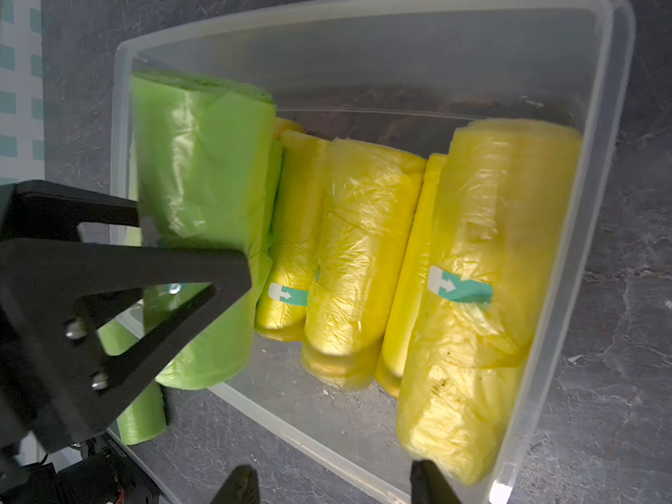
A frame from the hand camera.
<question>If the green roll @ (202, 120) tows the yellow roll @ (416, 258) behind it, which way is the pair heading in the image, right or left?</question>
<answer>left</answer>
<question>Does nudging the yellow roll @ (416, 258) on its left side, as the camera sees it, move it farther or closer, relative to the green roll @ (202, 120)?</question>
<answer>farther</answer>
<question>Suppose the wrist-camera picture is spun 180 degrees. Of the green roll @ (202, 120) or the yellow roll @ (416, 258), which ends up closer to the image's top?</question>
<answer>the yellow roll</answer>
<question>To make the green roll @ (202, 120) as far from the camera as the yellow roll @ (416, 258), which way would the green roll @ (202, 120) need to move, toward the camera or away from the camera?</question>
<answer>away from the camera</answer>
